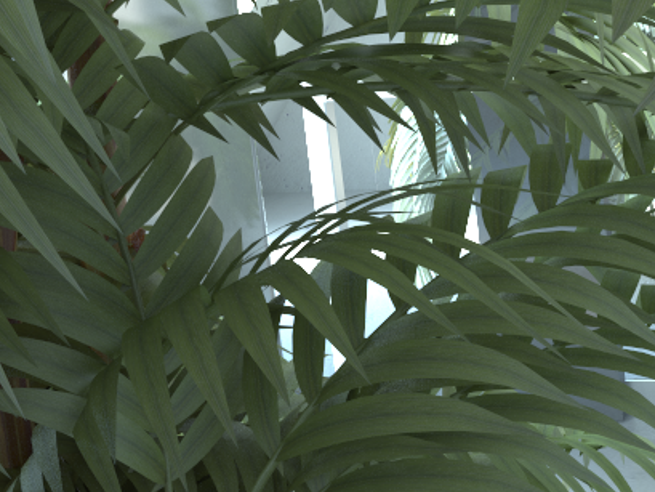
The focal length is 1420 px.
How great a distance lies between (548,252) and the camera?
1.82ft

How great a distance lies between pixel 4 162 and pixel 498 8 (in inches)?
12.0

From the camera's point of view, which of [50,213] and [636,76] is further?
[636,76]

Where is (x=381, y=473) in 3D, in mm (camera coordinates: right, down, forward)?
(21, 88, 565)

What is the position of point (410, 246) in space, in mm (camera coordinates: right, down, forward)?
(27, 0, 461)

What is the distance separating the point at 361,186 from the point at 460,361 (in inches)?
51.2

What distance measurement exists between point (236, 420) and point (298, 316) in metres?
0.11

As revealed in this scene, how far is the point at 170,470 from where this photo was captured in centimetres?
57

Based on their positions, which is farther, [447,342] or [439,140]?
[439,140]

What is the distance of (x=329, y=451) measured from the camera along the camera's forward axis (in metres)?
0.57

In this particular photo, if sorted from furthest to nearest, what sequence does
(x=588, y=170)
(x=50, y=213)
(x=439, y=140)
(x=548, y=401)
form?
1. (x=439, y=140)
2. (x=588, y=170)
3. (x=548, y=401)
4. (x=50, y=213)

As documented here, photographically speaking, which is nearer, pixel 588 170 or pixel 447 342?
pixel 447 342

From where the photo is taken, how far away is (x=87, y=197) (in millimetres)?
395

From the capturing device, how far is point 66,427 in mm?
523

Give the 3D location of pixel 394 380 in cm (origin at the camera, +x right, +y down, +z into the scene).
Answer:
(3, 5, 58)

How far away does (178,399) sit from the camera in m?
0.57

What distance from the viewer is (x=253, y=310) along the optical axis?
452 mm

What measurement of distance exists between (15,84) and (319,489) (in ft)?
0.81

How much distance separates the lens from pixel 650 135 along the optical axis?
1679 mm

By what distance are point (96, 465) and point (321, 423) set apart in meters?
0.09

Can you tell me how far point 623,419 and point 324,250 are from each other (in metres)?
1.39

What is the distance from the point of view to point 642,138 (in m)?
0.67

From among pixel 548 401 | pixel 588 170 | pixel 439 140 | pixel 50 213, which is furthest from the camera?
pixel 439 140
